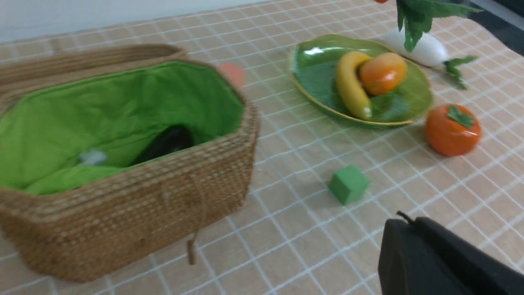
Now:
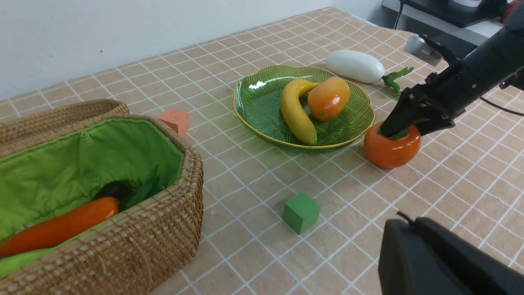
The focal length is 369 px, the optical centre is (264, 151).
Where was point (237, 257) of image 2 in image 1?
[281, 215]
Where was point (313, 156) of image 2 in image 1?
[364, 132]
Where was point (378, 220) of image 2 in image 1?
[426, 207]
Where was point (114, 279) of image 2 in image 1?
[170, 210]
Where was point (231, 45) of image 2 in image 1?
[288, 8]
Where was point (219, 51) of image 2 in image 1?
[276, 13]
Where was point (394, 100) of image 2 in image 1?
[453, 89]
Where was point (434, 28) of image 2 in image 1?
[501, 19]
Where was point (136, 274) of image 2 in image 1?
[190, 210]
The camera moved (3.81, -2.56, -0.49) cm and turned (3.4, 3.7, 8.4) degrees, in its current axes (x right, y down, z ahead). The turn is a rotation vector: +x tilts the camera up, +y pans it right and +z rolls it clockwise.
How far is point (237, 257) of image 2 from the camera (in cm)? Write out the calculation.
Same point in image 1: (281, 215)
Lens distortion: small
Without the rotation = (281, 215) rotated by (-3.4, -3.7, -8.4) degrees = (268, 236)
Shift in x = 268 − 237 = 31 px
Pixels from centre = 268 − 264 = 4 px
Depth = (focal length × move right − pixels from centre × move ahead) ÷ shift = (369 × 3.81 − 4 × (-0.49)) ÷ 31 = (1405.89 − (-1.96)) ÷ 31 = 1407.85 ÷ 31 = 45.4 cm
